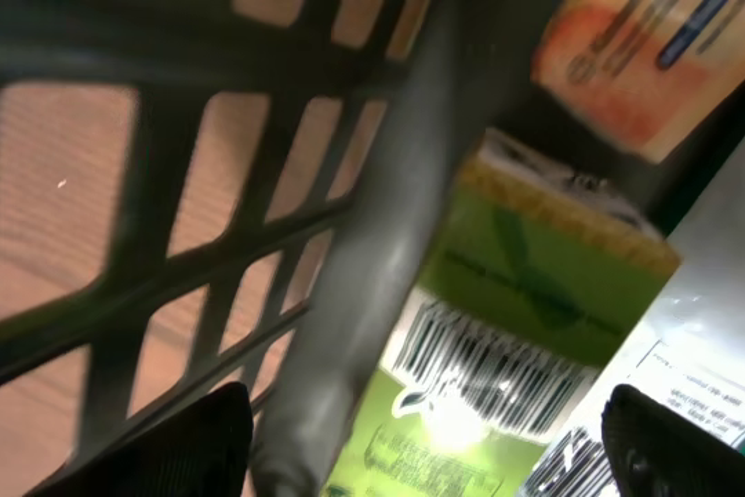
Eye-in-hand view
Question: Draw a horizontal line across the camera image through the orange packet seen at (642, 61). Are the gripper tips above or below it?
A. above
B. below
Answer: B

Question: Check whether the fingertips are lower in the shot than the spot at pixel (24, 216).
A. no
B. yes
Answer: B

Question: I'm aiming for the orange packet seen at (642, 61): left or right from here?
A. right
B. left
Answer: A

